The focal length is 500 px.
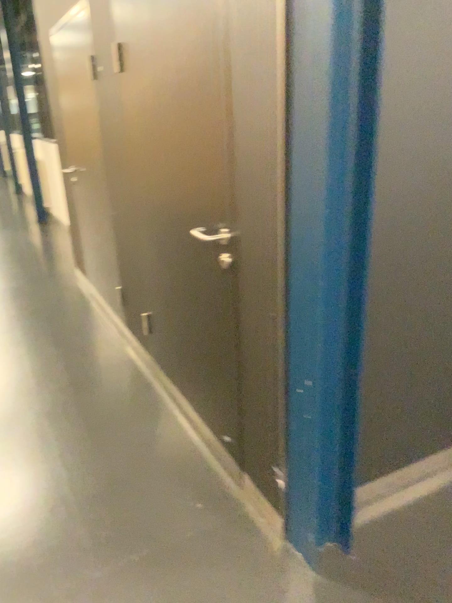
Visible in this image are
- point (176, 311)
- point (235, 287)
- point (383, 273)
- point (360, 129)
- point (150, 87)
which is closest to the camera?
point (360, 129)

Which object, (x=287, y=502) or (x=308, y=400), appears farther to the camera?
(x=287, y=502)

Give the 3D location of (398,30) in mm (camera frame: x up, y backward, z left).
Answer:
(696, -1326, -455)

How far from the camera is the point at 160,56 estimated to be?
1912mm

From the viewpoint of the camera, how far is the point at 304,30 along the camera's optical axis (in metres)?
1.12

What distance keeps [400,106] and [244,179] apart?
478mm

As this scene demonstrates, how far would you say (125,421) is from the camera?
244 centimetres

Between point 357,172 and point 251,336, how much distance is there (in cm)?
62

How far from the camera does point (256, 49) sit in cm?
131

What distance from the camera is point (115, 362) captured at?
3037 mm

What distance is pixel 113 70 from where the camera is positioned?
2512 mm

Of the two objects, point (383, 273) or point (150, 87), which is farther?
point (150, 87)

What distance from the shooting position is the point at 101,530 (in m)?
1.81

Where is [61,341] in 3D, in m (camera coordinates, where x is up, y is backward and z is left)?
(-0.31, -3.34, 1.09)

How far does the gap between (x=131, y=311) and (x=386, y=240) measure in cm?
188

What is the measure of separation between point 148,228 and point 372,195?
129cm

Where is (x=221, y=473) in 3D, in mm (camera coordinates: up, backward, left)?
(-734, -2072, 15)

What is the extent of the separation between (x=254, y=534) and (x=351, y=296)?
36.9 inches

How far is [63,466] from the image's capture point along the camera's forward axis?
2.15 m

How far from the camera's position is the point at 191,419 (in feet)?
7.91

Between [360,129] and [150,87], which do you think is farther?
[150,87]

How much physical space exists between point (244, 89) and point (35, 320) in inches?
112

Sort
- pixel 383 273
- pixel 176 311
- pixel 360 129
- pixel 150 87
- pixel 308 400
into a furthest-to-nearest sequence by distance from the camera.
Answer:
pixel 176 311 > pixel 150 87 > pixel 383 273 > pixel 308 400 > pixel 360 129
